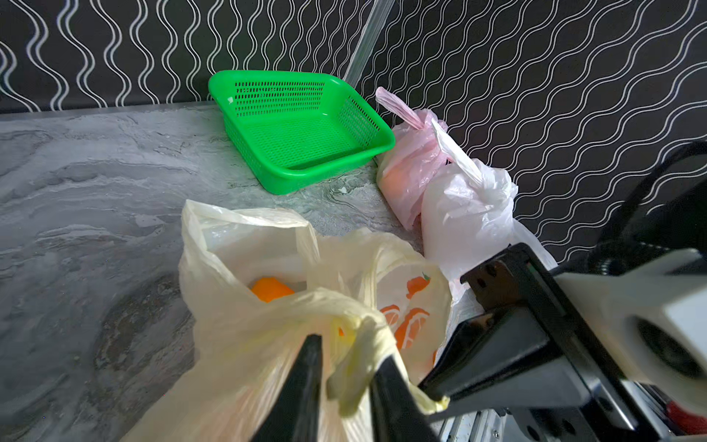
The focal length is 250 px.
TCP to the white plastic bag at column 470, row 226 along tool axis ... 31.8 centimetres
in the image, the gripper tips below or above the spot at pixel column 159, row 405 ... above
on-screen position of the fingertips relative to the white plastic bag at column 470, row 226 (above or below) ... below
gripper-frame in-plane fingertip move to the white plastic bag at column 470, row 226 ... right by 21.8 centimetres, down by 13.7 centimetres
